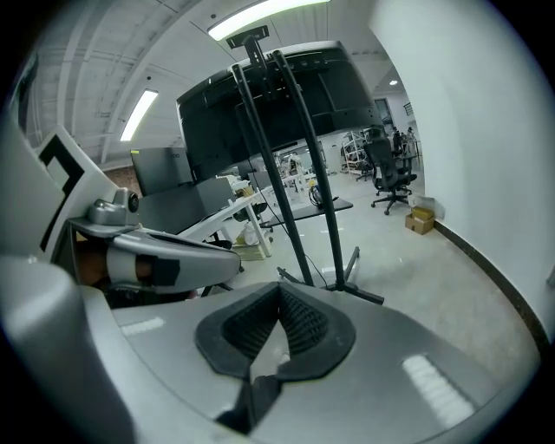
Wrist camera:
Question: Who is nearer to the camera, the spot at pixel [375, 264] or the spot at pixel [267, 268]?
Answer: The spot at pixel [375, 264].

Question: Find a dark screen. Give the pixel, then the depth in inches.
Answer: [258, 98], 20in

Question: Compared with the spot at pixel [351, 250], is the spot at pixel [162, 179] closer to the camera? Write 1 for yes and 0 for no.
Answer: 1

